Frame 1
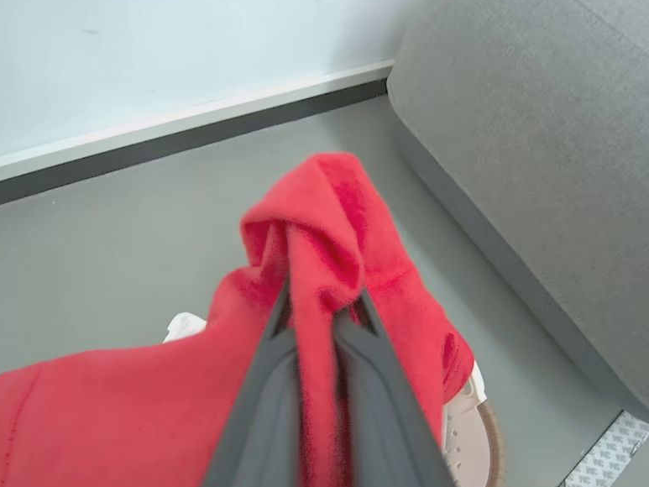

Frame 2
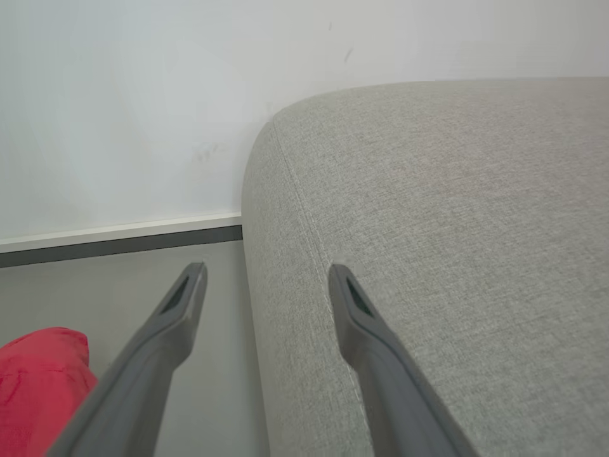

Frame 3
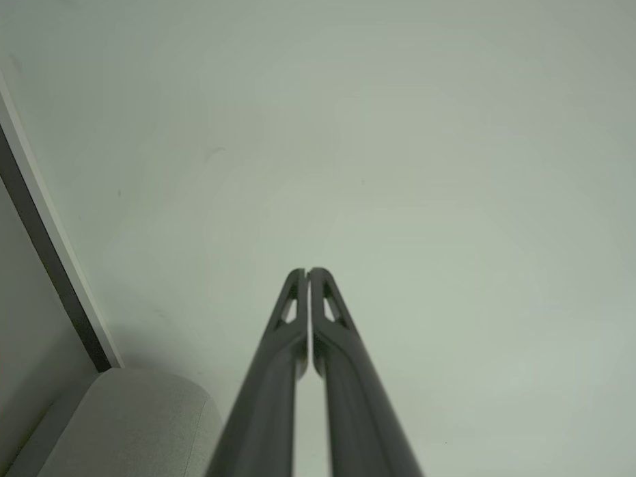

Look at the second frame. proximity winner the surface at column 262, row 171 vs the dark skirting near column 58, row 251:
surface at column 262, row 171
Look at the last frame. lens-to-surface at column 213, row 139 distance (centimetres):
52.0
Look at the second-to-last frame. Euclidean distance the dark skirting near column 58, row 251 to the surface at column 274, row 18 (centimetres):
57.0
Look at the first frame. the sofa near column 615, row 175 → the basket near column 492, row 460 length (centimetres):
26.7
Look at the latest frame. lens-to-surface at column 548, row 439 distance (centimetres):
97.8
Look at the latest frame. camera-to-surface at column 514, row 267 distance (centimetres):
66.2
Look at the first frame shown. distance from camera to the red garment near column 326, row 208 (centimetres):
9.6
